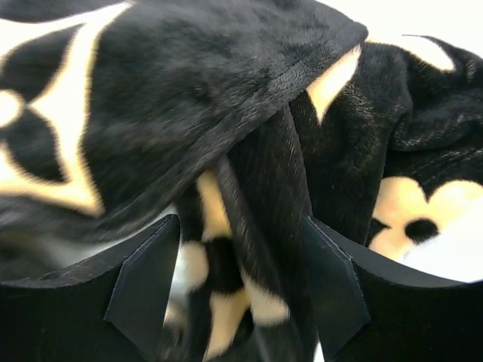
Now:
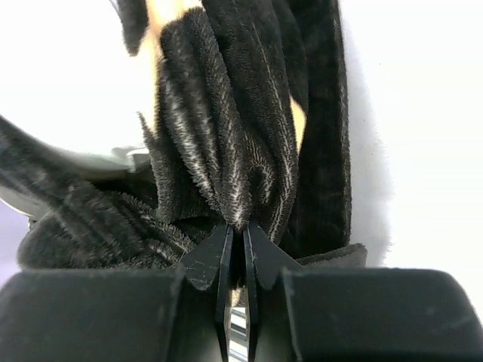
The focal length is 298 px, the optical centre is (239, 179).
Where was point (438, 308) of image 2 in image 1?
on the gripper
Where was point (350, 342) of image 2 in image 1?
on the gripper
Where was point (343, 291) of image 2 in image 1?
on the gripper
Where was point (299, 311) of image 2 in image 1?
on the gripper
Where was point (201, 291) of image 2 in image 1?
on the gripper
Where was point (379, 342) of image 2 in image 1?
on the gripper
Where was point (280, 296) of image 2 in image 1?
on the gripper
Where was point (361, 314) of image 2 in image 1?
on the gripper
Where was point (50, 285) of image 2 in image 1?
on the gripper
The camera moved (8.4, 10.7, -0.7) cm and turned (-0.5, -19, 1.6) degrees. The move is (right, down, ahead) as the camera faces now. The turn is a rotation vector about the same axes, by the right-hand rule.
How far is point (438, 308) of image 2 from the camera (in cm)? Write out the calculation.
Match in image 1: it moves with the camera, so can't triangulate
Estimated depth ≈ 3.0 cm
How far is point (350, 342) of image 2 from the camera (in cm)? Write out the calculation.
Match in image 1: it moves with the camera, so can't triangulate
Estimated depth ≈ 2.8 cm
